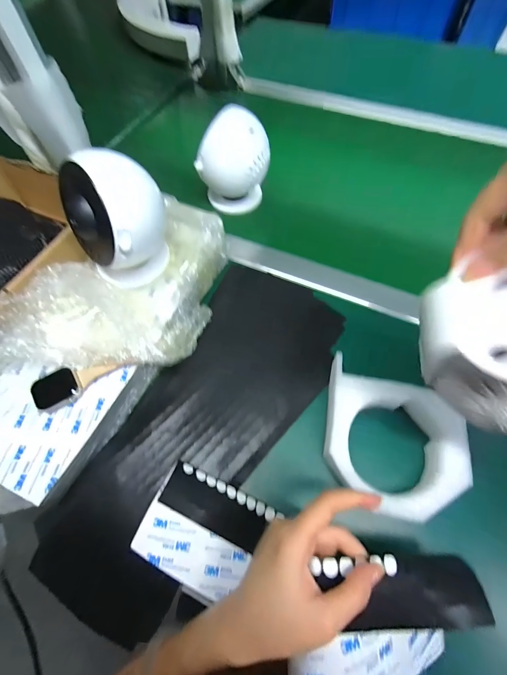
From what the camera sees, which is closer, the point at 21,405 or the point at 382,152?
the point at 21,405

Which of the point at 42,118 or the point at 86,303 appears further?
the point at 42,118

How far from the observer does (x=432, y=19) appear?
134.8 centimetres

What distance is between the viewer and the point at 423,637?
0.22 m

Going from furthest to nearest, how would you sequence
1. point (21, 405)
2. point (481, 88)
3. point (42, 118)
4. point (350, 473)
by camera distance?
1. point (481, 88)
2. point (42, 118)
3. point (21, 405)
4. point (350, 473)

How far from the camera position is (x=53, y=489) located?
262mm

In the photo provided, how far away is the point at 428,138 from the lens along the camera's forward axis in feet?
1.49

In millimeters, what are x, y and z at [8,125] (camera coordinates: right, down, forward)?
(-313, -271, 387)

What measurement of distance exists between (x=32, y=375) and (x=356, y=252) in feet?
1.67

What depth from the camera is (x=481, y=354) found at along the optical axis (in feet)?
0.51

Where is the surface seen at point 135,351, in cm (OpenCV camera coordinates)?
(-11.6, 1.4, 29.8)

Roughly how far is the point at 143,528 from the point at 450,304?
0.30 meters

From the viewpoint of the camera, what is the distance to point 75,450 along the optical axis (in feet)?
0.91

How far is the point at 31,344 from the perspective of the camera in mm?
295

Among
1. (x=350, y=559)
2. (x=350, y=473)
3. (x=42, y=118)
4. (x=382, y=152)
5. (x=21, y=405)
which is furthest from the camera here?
(x=382, y=152)

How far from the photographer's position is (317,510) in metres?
0.20

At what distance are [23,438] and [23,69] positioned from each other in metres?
0.38

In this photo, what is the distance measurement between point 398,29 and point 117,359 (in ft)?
6.67

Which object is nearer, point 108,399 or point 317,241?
point 108,399

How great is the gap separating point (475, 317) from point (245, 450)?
0.23 meters

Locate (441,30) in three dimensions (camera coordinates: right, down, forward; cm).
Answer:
(84.7, -138.2, 135.9)

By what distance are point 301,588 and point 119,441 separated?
21.6 cm

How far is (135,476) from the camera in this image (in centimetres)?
29.0
